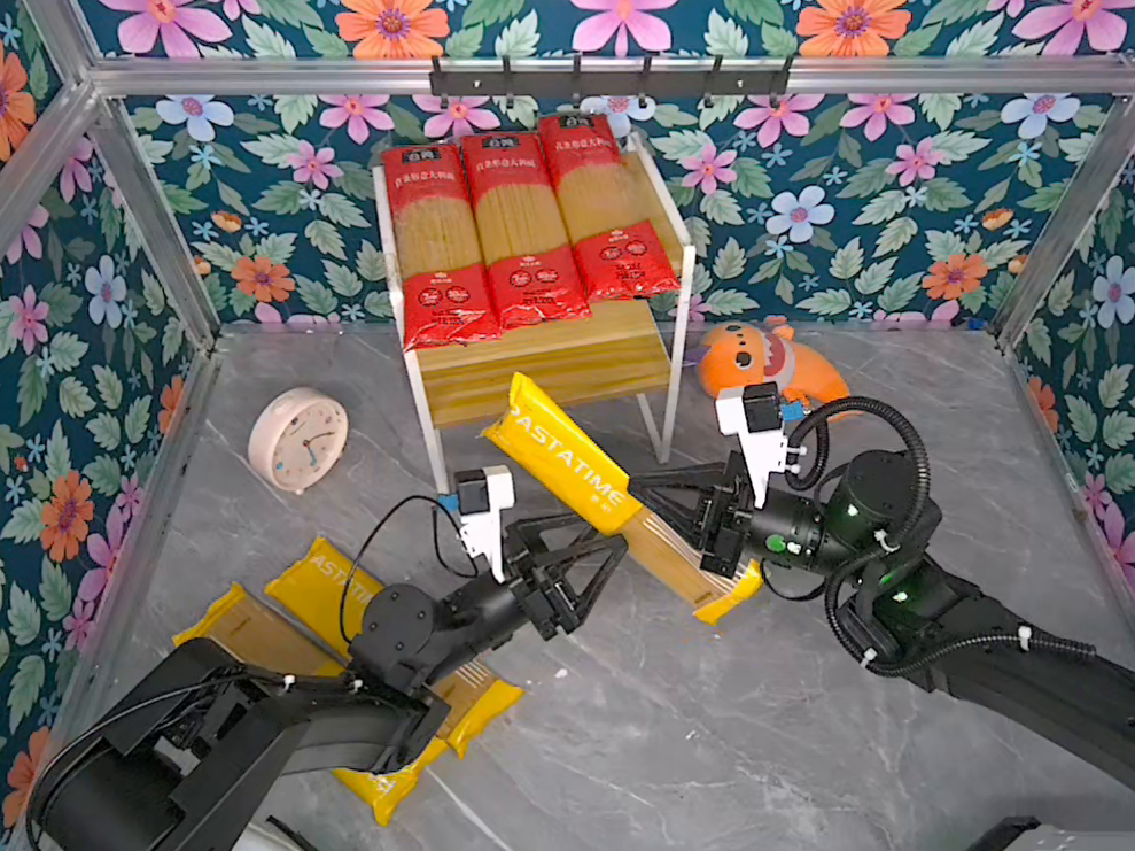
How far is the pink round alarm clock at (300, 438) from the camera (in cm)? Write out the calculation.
Actual size ≈ 12.8 cm
Edge pixels: (271, 484), (328, 393)
Size in the image = √((328 - 271)² + (484 - 393)²) = 107 px
Focal length ≈ 840 px
Depth = focal length × actual size / size in the image = 840 × 12.8 / 107 = 100.5 cm
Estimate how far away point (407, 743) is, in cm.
67.6
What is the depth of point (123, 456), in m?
1.08
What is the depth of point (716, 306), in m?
1.24
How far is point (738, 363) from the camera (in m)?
1.07
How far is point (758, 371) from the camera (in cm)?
107.3
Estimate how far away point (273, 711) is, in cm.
48.3
